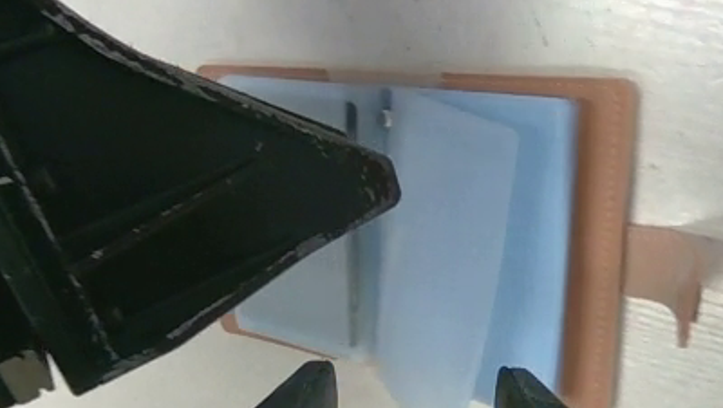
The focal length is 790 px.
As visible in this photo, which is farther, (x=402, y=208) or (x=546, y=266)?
(x=402, y=208)

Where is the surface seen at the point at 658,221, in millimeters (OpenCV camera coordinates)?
(85, 5, 217)

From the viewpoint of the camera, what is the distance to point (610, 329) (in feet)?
0.75

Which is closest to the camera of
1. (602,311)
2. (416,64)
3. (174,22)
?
(602,311)

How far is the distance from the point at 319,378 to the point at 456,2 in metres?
0.14

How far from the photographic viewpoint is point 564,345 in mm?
237

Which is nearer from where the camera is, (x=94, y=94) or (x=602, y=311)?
(x=94, y=94)

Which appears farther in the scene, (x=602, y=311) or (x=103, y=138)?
(x=602, y=311)

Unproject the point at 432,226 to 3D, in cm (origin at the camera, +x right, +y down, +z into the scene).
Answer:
(2.4, 0.8, 25.9)

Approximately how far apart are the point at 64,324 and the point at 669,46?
0.16 metres

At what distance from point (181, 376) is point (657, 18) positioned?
246mm

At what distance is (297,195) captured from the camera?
0.18 m

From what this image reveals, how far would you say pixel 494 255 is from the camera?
0.25 m

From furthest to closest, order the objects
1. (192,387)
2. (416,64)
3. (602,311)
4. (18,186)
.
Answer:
(192,387) > (416,64) > (602,311) > (18,186)

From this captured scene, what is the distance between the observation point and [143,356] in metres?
0.15

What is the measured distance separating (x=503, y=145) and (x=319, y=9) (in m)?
0.08

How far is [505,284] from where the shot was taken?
248 mm

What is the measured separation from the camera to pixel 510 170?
0.785ft

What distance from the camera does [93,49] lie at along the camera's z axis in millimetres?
154

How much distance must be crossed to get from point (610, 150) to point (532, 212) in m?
0.03

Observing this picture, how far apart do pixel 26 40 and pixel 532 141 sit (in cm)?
14.1

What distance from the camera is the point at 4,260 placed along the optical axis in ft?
0.46

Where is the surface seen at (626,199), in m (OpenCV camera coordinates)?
(0.076, -0.001, 0.220)
